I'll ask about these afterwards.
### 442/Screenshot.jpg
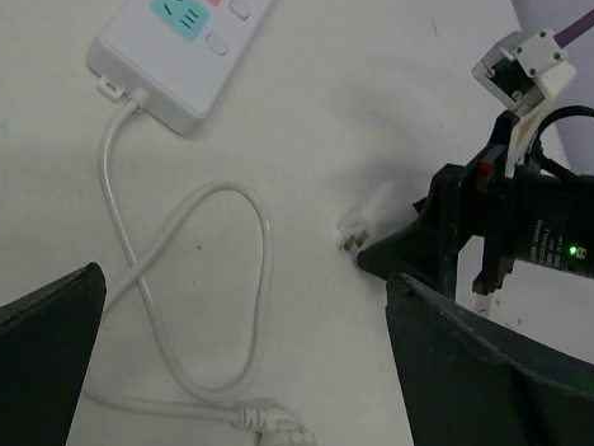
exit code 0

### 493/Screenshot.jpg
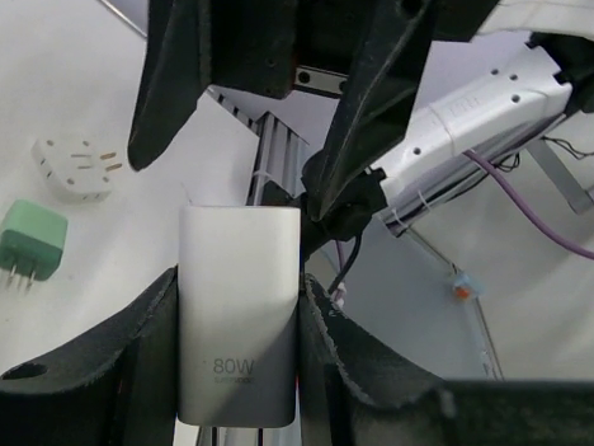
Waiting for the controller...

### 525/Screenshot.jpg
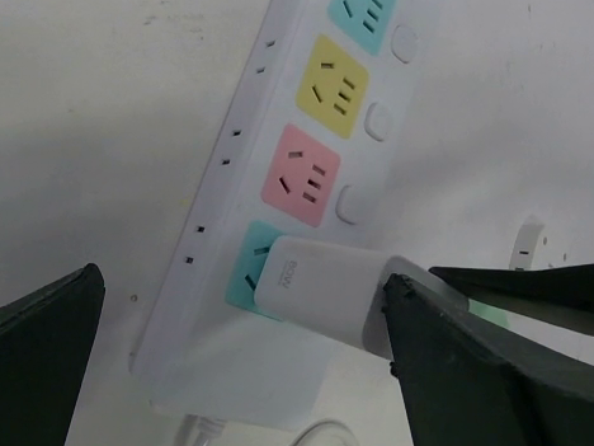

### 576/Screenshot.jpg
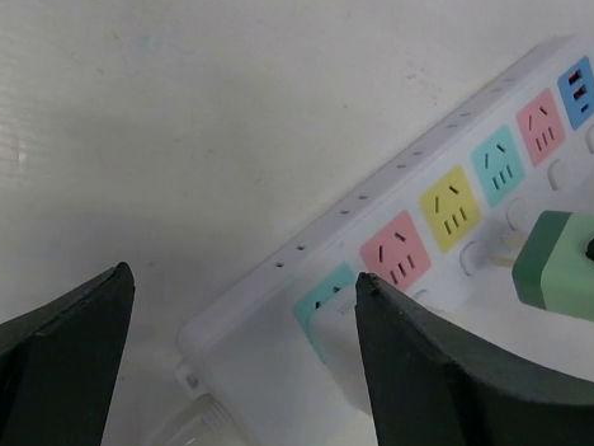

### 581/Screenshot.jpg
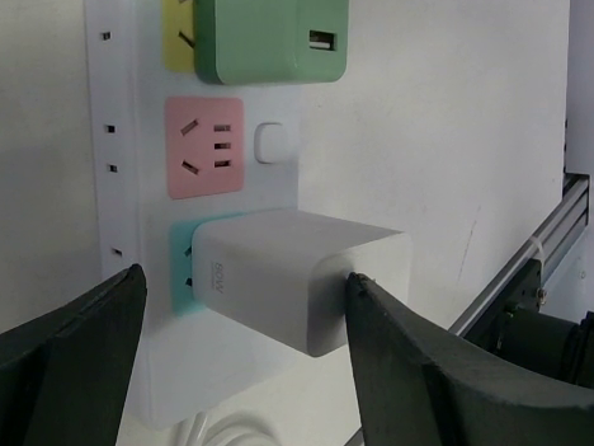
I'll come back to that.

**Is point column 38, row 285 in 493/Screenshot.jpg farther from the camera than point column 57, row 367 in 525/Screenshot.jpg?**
yes

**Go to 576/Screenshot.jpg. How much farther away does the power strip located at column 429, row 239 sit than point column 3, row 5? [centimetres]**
7.6 centimeters

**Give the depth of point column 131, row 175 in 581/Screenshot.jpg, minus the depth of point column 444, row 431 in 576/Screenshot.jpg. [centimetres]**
7.4 centimeters

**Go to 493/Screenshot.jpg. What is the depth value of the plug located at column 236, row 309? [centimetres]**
12.1 centimeters

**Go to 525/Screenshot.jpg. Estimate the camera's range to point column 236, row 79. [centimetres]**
21.8 centimeters

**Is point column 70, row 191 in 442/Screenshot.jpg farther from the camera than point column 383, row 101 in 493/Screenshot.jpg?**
yes

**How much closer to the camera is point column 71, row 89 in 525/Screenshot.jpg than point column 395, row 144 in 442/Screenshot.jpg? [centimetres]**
30.0 centimeters

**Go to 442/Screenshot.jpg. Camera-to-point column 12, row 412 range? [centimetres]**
9.3 centimeters

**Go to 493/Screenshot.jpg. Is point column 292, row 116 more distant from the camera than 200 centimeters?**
no

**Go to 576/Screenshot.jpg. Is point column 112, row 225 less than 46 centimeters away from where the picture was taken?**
yes

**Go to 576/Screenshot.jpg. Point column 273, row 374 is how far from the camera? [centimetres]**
20.7 centimeters

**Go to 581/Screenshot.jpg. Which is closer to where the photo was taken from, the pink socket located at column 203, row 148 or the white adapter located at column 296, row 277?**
the white adapter

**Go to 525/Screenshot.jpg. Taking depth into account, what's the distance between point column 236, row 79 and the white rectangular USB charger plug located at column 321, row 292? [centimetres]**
10.7 centimeters

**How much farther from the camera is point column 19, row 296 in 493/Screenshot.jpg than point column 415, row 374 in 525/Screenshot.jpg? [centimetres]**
19.8 centimeters

